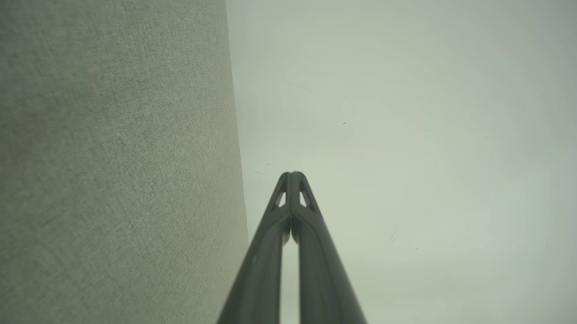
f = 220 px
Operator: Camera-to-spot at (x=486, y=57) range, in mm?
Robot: 451 mm.
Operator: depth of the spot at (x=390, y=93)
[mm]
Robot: 516 mm.
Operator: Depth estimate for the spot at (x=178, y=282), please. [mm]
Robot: 204 mm.
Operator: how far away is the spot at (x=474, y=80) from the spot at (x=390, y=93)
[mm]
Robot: 186 mm.
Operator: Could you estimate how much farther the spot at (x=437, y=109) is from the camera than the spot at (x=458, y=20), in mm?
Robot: 93 mm.
